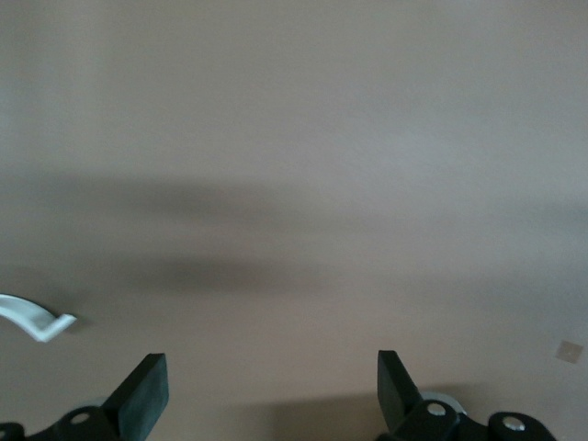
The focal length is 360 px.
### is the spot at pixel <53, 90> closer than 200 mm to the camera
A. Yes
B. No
B. No

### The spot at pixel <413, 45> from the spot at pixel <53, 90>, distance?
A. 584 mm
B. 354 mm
B. 354 mm

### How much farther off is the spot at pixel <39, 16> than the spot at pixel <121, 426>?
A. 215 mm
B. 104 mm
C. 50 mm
A. 215 mm

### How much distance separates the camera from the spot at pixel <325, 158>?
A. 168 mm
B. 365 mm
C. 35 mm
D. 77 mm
B. 365 mm

